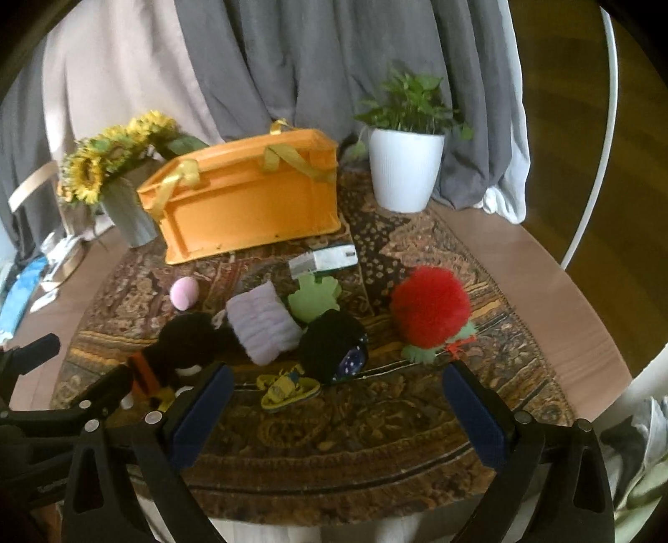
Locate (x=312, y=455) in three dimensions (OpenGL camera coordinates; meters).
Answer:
(-0.021, -0.136, -0.175)

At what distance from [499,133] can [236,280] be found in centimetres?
52.4

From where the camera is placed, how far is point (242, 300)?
24.8 cm

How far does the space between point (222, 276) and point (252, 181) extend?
0.14 metres

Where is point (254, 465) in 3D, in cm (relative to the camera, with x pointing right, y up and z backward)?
(-6.9, -14.5, -16.7)

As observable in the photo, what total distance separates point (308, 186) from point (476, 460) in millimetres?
375

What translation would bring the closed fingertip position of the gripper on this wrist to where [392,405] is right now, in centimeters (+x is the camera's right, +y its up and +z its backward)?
(4.6, -6.7, -7.6)

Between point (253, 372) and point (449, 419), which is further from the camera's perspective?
point (253, 372)

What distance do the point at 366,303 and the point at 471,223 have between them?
296mm

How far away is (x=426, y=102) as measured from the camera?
0.31 m

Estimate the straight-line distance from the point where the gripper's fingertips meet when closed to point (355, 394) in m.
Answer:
0.10

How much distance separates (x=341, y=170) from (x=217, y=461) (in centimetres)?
59.2

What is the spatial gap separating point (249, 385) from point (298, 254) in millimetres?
205

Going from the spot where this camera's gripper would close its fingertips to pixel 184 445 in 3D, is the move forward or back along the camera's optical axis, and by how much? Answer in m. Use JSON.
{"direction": "back", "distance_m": 0.067}

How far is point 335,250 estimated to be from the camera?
0.27 meters

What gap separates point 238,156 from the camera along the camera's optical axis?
41.9 cm

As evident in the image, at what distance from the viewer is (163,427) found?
0.195 ft

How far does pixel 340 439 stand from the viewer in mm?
185

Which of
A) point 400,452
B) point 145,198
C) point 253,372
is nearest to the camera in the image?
point 400,452

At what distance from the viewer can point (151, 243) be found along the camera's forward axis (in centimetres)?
42.6

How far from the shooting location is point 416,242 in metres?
0.38

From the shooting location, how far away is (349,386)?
22.1cm

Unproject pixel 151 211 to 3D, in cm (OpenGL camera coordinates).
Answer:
(-26.6, 10.9, -28.4)

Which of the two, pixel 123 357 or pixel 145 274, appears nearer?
pixel 123 357

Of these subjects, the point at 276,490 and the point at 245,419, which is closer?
the point at 276,490

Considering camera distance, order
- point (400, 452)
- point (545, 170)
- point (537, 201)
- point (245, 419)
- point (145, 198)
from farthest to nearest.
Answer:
point (537, 201), point (545, 170), point (145, 198), point (245, 419), point (400, 452)

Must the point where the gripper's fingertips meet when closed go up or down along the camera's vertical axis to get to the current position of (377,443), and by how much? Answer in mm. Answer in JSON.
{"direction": "down", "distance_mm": 91}
